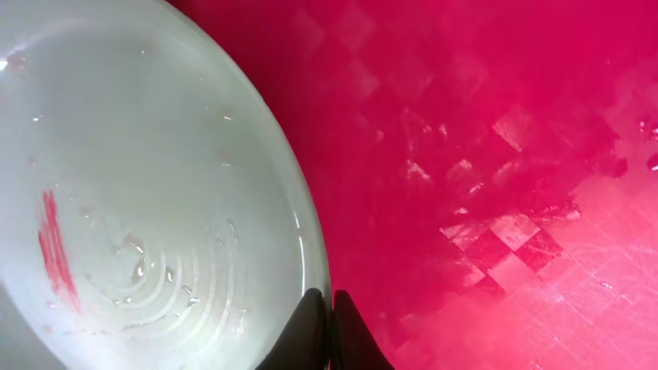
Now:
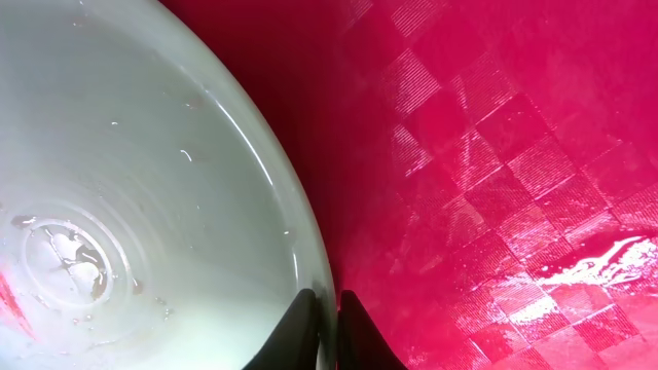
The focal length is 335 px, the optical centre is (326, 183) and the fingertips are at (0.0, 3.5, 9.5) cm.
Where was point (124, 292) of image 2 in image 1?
[158, 278]
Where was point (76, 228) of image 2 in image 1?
[126, 221]
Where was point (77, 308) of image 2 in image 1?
[119, 290]
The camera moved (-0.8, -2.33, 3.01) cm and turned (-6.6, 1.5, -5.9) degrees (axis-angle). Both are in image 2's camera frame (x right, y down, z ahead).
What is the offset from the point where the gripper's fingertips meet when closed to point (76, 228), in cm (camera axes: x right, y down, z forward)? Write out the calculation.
In image 1: (126, 221)
Lens distortion: small
With the camera's turn undone = (126, 221) rotated by (6.6, -1.5, 5.9) degrees = (114, 161)
Disparity in y = 161 - 228 = -67 px
Pixels from centre = 161 - 183 = -22 px
Depth = (focal length · move down - pixels from centre · move ahead) / disparity = (335 · (-2.33) - (-22) · 3.01) / (-67) = (-780.55 - (-66.22)) / (-67) = -714.33 / (-67) = 10.7 cm
Right of the camera = (x - centre x) · depth / focal length = (76 - 326) · 10.7 / 335 = -8.0 cm
Down from the camera = (y - centre y) · depth / focal length = (228 - 183) · 10.7 / 335 = 1.4 cm
From the fingertips = (right, down, depth) - fingertips = (-8.0, 1.4, 10.7) - (0.0, 3.5, 9.5) = (-8.0, -2.1, 1.2) cm
Would the fingertips close on that exact spot? no
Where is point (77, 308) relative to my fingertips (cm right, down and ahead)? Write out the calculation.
In image 1: (119, 290)
Lens distortion: small
With the camera's turn undone = (119, 290) rotated by (6.6, -1.5, 5.9) degrees = (104, 228)
Disparity in y = 228 - 308 = -80 px
Pixels from centre = 228 - 183 = 45 px
Depth = (focal length · move down - pixels from centre · move ahead) / disparity = (335 · (-2.33) - 45 · 3.01) / (-80) = (-780.55 - 135.45) / (-80) = -916 / (-80) = 11.4 cm
Right of the camera = (x - centre x) · depth / focal length = (77 - 326) · 11.4 / 335 = -8.5 cm
Down from the camera = (y - centre y) · depth / focal length = (308 - 183) · 11.4 / 335 = 4.3 cm
From the fingertips = (right, down, depth) - fingertips = (-8.5, 4.3, 11.4) - (0.0, 3.5, 9.5) = (-8.5, 0.8, 1.9) cm
Would the fingertips close on that exact spot? no
